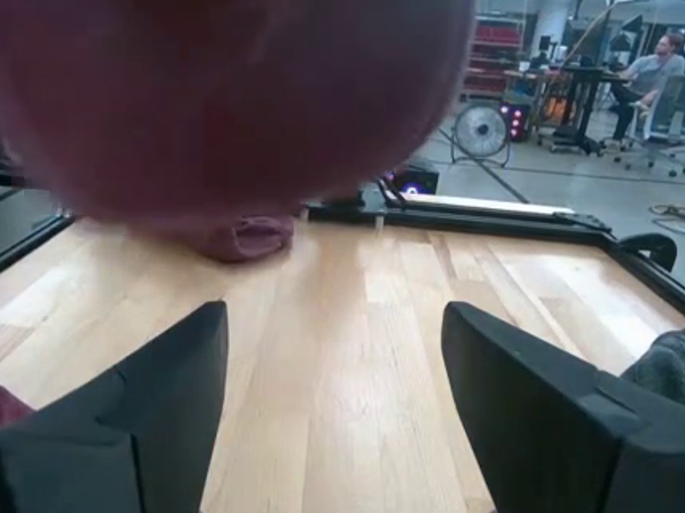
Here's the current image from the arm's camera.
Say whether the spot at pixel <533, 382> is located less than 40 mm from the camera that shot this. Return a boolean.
false
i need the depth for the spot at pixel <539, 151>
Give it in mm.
4657 mm from the camera.
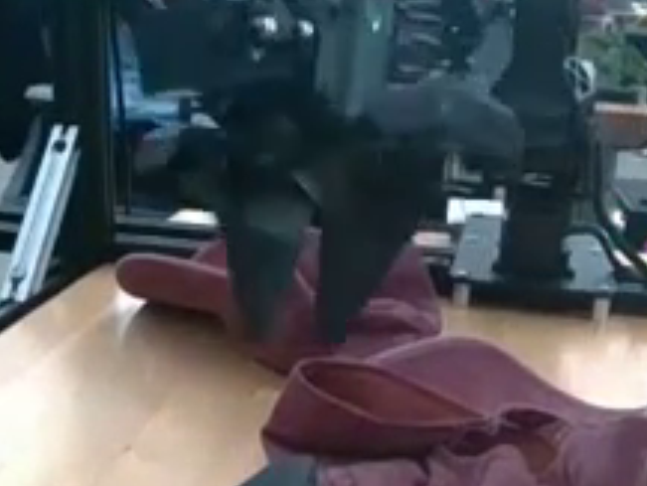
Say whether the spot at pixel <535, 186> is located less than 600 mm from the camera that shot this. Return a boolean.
false
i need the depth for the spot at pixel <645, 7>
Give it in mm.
4039 mm from the camera.
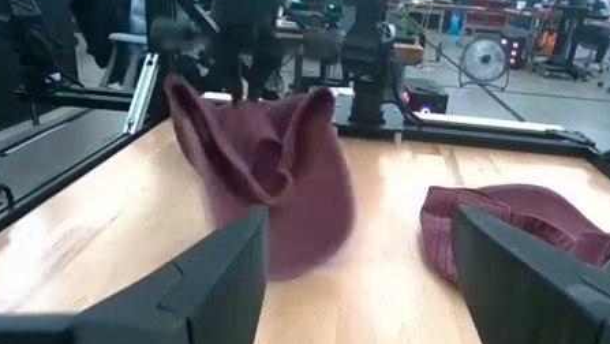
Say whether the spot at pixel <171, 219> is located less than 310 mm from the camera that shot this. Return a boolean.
false
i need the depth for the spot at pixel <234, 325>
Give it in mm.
79 mm from the camera.
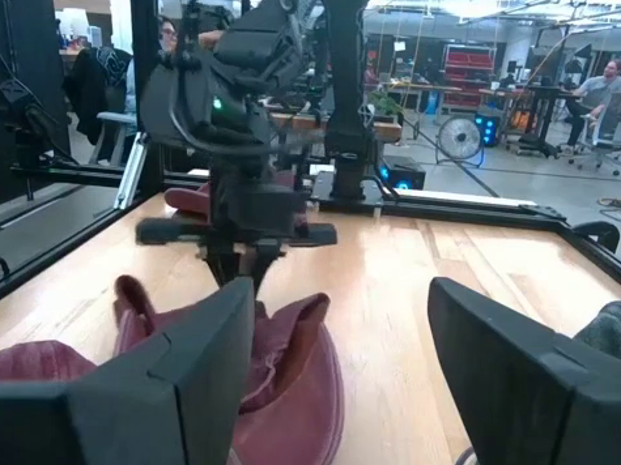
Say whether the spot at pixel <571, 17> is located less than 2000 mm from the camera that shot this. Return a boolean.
false
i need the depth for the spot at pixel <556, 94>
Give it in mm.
4141 mm from the camera.
